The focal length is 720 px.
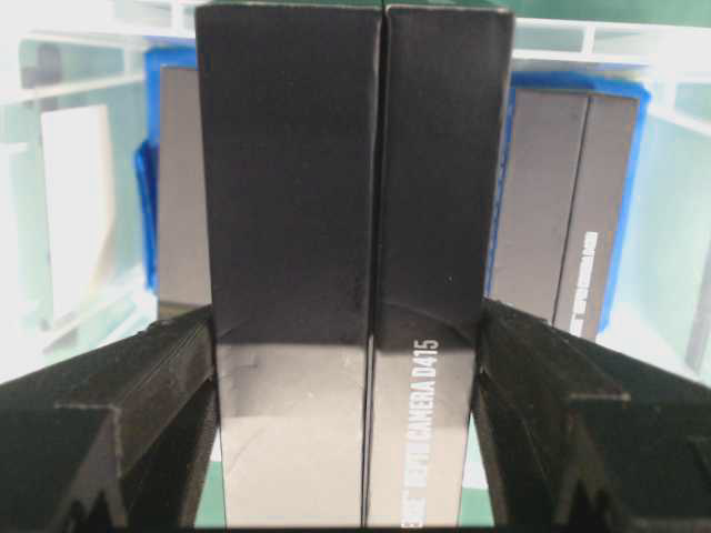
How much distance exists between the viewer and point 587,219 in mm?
325

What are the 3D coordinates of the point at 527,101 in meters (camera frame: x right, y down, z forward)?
(0.075, -0.076, 0.309)

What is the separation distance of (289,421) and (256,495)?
22 mm

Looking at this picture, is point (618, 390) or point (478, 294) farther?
point (478, 294)

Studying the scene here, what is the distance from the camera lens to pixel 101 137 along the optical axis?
0.37 meters

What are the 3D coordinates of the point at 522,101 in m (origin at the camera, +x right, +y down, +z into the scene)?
(0.073, -0.076, 0.309)

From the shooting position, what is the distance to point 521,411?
0.11 metres

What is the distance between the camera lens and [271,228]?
13.2 centimetres

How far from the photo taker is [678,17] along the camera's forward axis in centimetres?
38.9

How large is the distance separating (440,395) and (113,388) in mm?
71

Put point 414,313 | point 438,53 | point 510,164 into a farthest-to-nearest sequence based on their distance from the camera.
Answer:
point 510,164, point 414,313, point 438,53

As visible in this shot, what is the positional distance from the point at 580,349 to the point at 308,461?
6.8cm

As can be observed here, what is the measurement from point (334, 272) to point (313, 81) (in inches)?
1.38

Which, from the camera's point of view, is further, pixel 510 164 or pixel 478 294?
pixel 510 164

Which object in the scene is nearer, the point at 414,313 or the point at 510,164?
the point at 414,313

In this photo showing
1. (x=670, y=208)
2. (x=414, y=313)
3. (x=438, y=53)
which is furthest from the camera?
(x=670, y=208)

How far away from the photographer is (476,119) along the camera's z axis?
0.12 metres

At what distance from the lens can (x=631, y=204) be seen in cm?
41.3

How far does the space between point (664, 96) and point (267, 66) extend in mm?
333

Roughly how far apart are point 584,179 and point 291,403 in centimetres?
21.8

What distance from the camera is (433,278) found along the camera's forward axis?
13.6 cm

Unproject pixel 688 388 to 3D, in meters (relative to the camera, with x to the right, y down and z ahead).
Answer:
(0.043, 0.014, 0.093)

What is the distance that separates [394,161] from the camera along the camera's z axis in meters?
0.13
